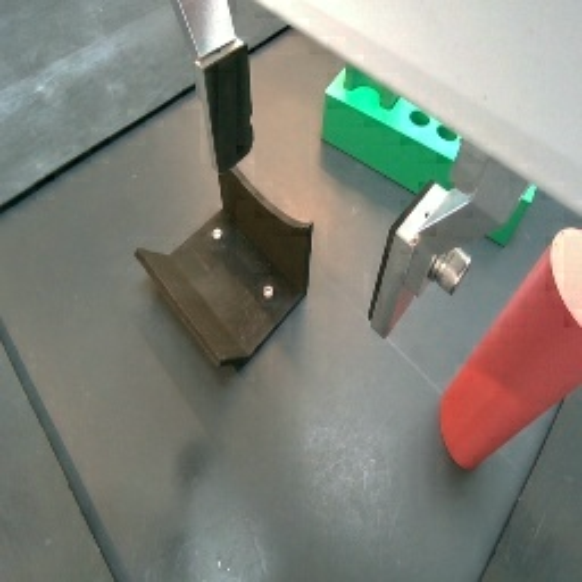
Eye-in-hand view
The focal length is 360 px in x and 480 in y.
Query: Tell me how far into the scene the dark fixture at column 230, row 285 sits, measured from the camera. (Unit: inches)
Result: 13.4 inches
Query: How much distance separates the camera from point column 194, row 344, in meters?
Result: 0.321 meters
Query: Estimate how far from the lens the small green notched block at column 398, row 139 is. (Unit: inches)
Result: 15.0 inches
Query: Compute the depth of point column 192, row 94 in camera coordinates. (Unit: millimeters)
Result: 485 millimeters
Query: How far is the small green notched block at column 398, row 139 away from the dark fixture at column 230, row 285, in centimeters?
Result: 21.6 centimeters
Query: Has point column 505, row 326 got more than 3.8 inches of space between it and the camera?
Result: Yes
